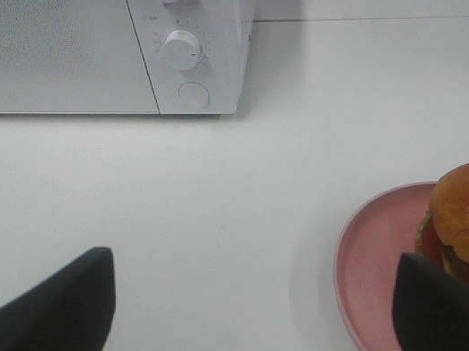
what correction lines the end effector up with the timer knob seen at (182,52)? horizontal and vertical
(Unit: m) Round it.
0.07 metres left and 0.03 metres up
gap between jaw tips and the round button seen at (193,94) (m)? Round it.
0.42 metres
Can you confirm the round pink plate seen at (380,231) lies to the right of the end effector?
Yes
The timer knob seen at (182,52): still ahead of the fingertips after they advance 0.16 metres in the direction they face?
Yes
Robot self-check: advance 0.2 metres in gripper direction; still short of the round pink plate?
Yes
